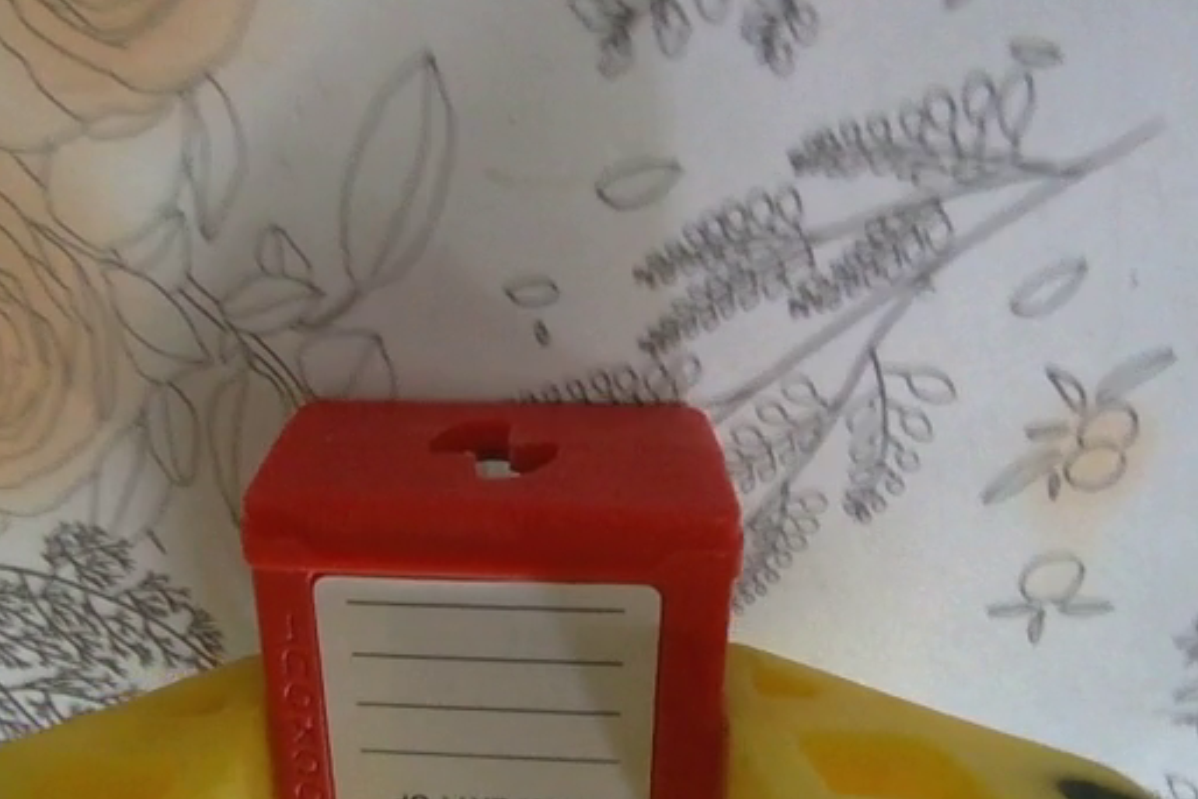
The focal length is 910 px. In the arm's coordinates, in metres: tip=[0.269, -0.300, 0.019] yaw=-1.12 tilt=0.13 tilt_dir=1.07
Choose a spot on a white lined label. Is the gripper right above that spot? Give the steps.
White lined label: at (492, 704)
Where the gripper would land: (489, 694)
Error right in the image ≈ 0.001 m
Error up in the image ≈ 0.012 m
Image right, in the arm's axes = (cos(yaw), sin(yaw)) = (cos(-1.12), sin(-1.12)) = (0.436, -0.900)
Image up, in the arm's axes = (-sin(yaw), cos(yaw)) = (0.900, 0.436)
Move = error right * image right + error up * image up = 0.001 * (0.436, -0.900) + 0.012 * (0.900, 0.436) = (0.011, 0.004) m
New position = tip + move = (0.269, -0.300) + (0.011, 0.004) = (0.280, -0.296) m
Distance to move = sqrt(0.011^2 + 0.004^2) = 0.012 m
Lined up (within 0.02 m)? 0.012 < 0.02, so yes
